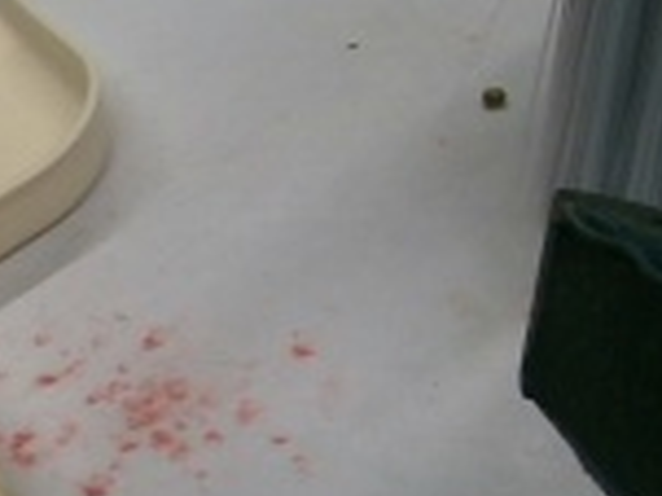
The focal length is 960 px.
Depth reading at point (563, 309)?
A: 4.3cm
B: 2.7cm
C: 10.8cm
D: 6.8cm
C

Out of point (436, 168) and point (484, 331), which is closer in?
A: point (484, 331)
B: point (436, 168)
A

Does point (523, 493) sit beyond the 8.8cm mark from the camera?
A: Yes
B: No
A

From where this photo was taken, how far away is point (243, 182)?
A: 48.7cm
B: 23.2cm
B

